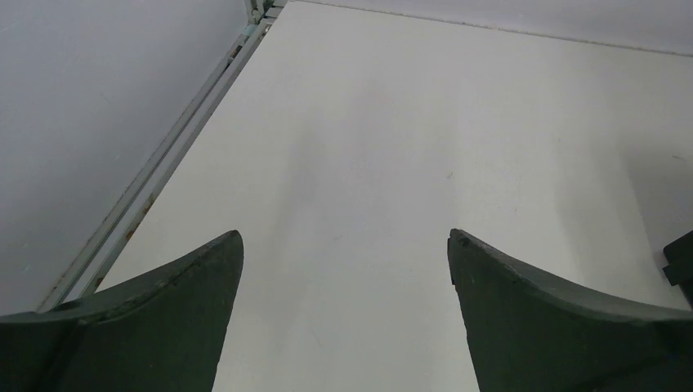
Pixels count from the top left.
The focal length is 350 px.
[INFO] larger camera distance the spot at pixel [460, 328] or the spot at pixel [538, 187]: spot at pixel [538, 187]
